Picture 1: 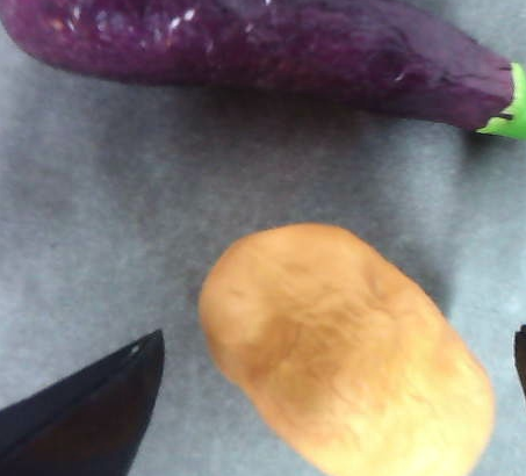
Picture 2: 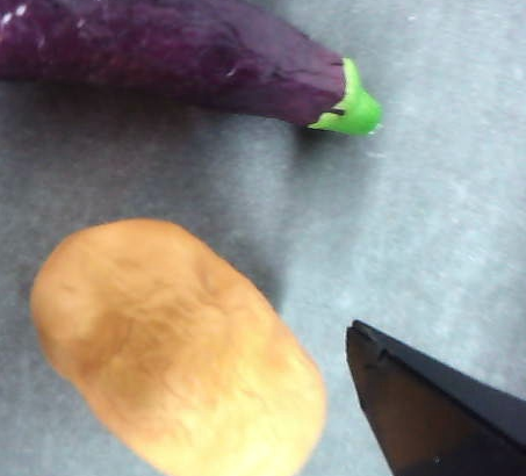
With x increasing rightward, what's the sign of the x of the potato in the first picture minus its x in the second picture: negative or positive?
positive
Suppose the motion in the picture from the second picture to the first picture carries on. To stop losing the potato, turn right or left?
right
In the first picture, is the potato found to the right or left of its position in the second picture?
right
